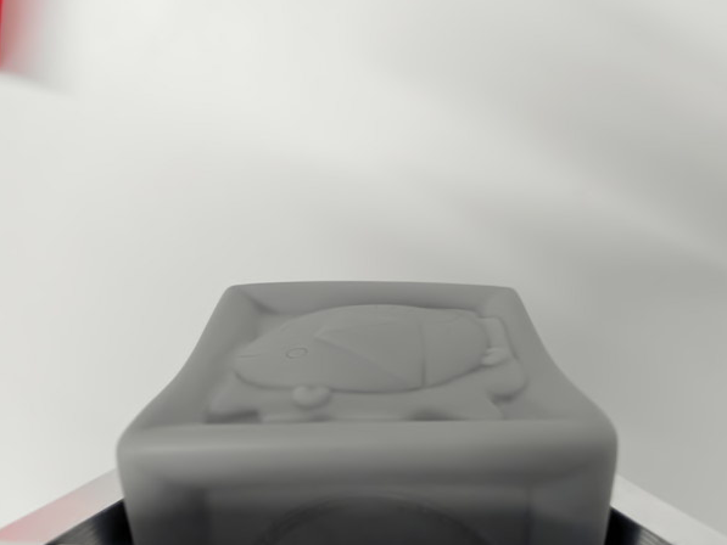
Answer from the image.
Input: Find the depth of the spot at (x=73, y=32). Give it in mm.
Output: approx. 254 mm
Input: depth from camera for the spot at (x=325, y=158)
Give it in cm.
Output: approx. 26.6 cm
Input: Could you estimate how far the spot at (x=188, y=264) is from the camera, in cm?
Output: approx. 28.0 cm
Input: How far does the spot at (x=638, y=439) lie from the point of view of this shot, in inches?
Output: approx. 11.8 in
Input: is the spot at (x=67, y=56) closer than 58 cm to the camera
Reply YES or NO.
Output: YES
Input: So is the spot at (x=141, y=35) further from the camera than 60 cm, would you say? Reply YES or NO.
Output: NO
